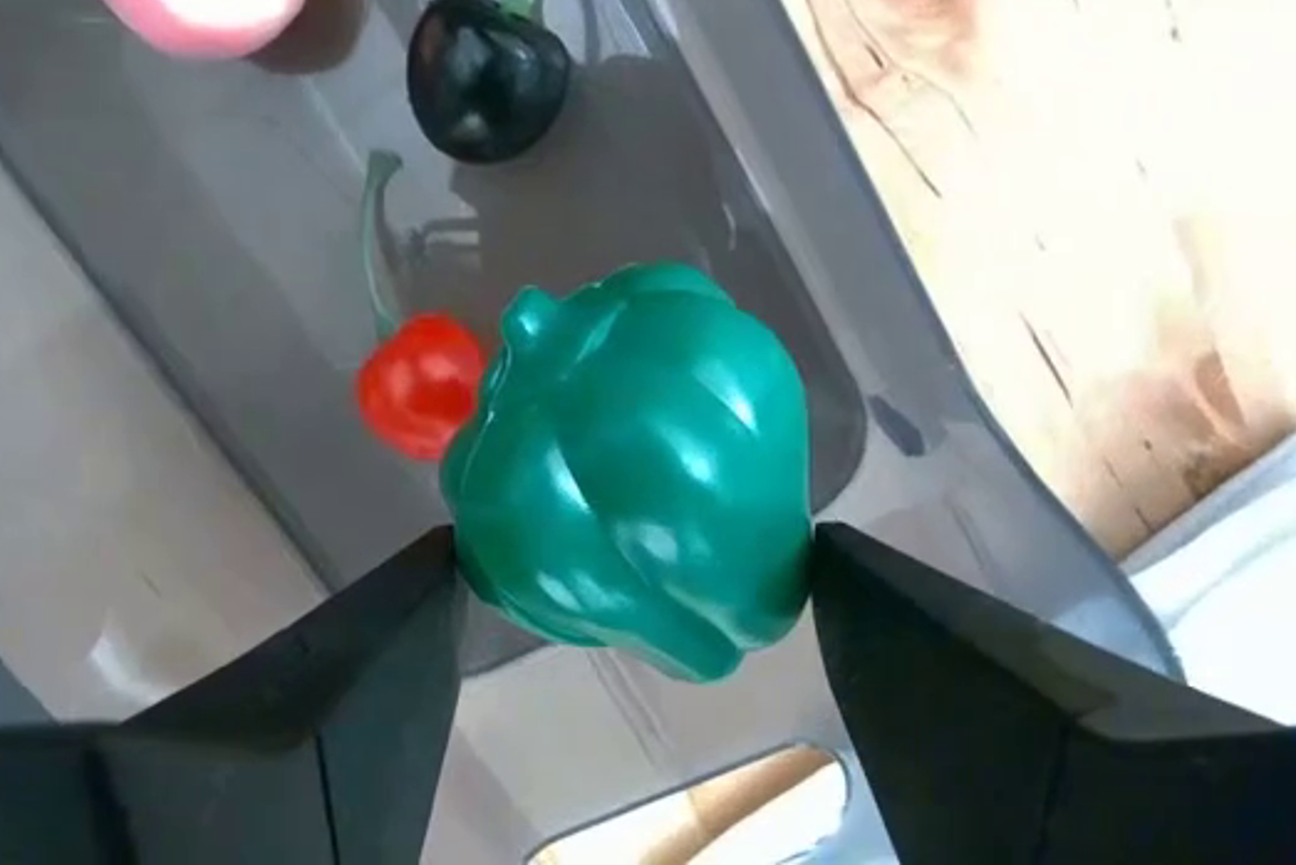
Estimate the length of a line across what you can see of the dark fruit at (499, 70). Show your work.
Actual size ≈ 2.7 cm
Edges: (407, 92), (569, 54)
Apparent size = √((569 − 407)² + (92 − 54)²) = 166 px
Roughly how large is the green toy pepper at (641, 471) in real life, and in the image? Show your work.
Actual size ≈ 4.9 cm
Edges: (592, 645), (699, 271)
Apparent size = √((699 − 592)² + (645 − 271)²) = 389 px
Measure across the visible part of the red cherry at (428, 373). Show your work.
Actual size ≈ 2.6 cm
Edges: (382, 438), (463, 326)
Apparent size = √((463 − 382)² + (438 − 326)²) = 138 px
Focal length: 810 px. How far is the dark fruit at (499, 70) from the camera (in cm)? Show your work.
Distance from the camera = focal length × actual size / apparent size = 810 × 2.7 / 166 = 13.2 cm
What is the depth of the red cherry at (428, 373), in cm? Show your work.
Distance from the camera = focal length × actual size / apparent size = 810 × 2.6 / 138 = 15.3 cm
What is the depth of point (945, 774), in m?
0.07
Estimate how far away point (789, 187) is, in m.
0.14
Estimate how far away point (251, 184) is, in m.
0.15
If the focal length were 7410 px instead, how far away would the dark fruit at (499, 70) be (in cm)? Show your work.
Distance from the camera = focal length × actual size / apparent size = 7410 × 2.7 / 166 = 120.5 cm
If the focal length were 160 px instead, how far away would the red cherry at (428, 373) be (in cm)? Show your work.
Distance from the camera = focal length × actual size / apparent size = 160 × 2.6 / 138 = 3.0 cm
